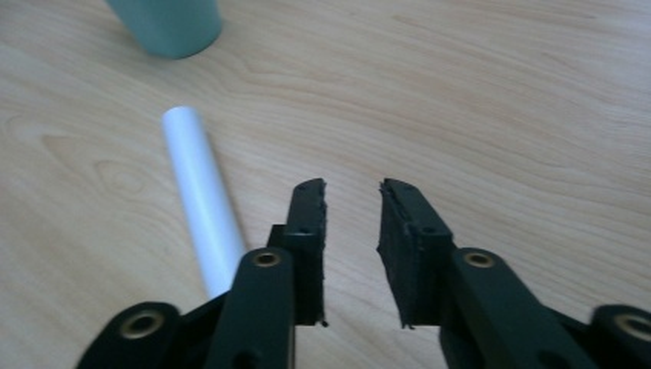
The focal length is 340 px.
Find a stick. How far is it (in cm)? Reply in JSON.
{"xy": [200, 191], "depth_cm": 18.4}
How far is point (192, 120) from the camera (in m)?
0.217
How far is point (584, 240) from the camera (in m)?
0.172
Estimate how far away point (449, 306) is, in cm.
7.3
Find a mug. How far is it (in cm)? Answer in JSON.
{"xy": [165, 23], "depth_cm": 25.0}
